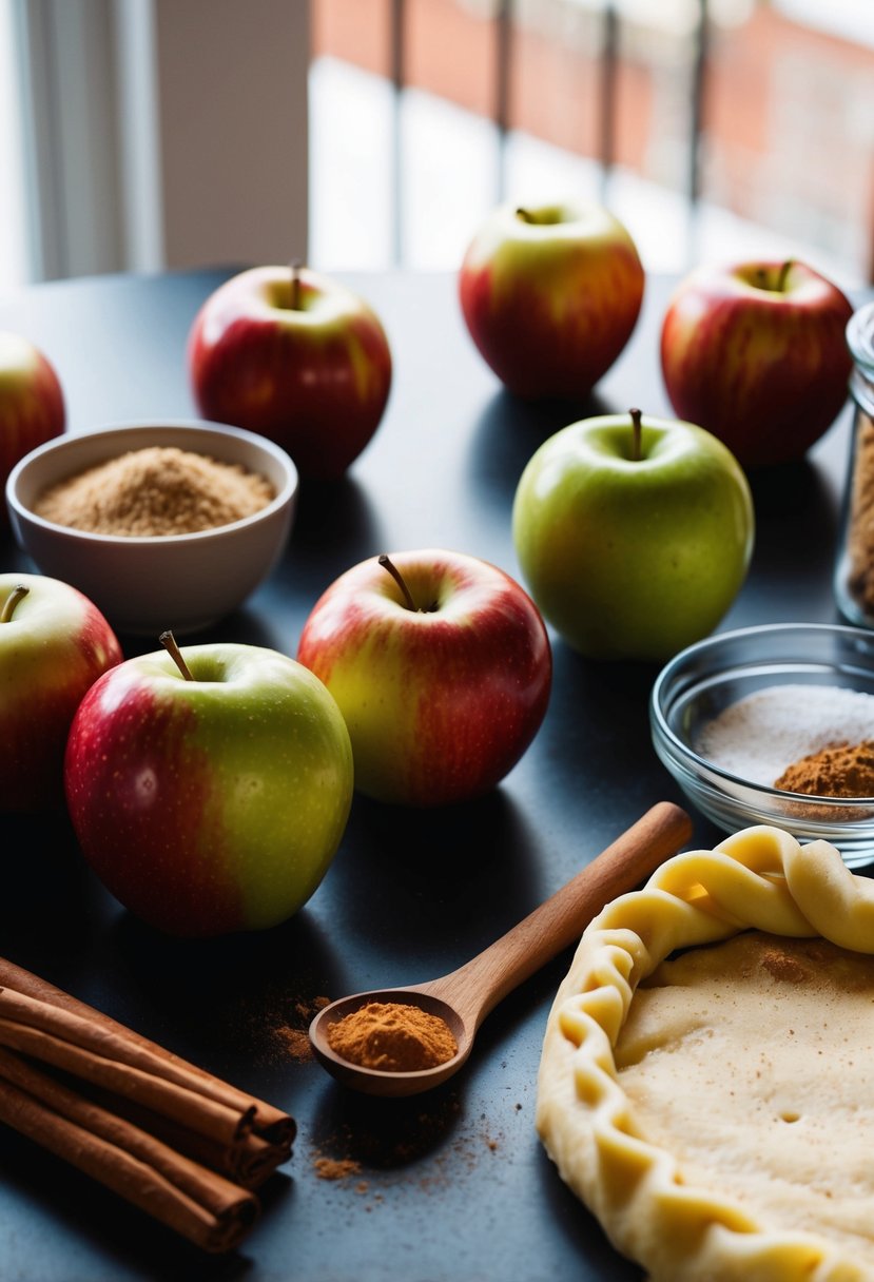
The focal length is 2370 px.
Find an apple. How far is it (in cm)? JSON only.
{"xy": [208, 784], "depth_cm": 64.0}
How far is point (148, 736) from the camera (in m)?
0.643
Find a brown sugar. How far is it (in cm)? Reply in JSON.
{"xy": [154, 494], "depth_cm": 79.9}
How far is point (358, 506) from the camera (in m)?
0.923
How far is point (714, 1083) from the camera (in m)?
0.600
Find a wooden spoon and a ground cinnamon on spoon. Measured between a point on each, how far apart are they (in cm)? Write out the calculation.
Wooden spoon: at (507, 955), depth ≈ 64.9 cm
Ground cinnamon on spoon: at (392, 1037), depth ≈ 61.1 cm
Offset in the image plane ≈ 3.5 cm
Depth offset = 64.9 - 61.1 = 3.8 cm
Total distance = √(offset in the image plane² + depth offset²) = √(3.5² + 3.8²) = 5.2 cm
